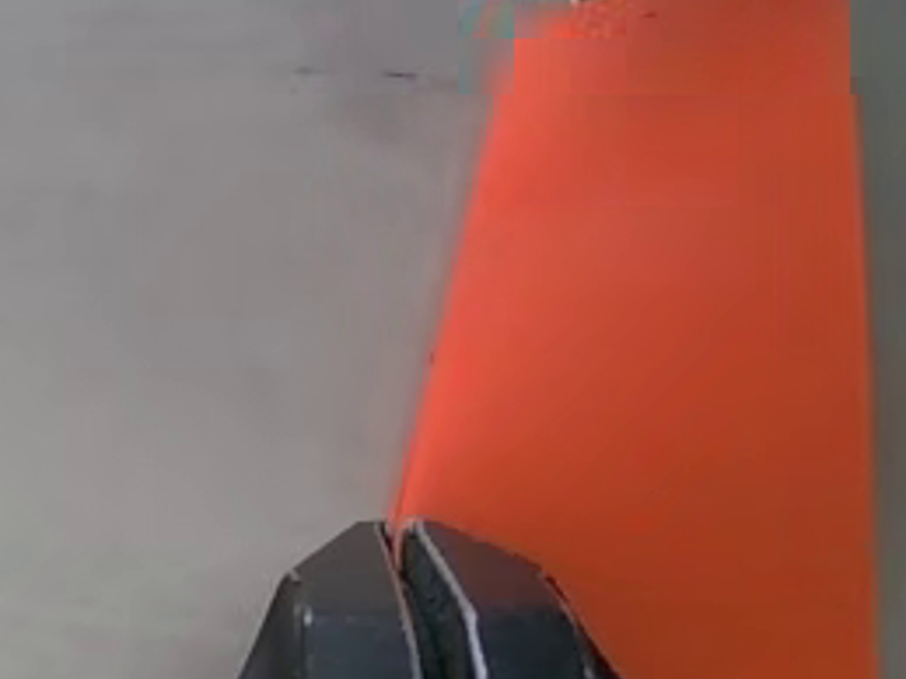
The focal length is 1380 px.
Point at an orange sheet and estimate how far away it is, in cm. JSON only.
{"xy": [645, 418], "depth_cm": 11.2}
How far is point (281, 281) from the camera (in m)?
0.150
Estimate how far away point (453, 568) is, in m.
0.080
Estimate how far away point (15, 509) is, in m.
0.131
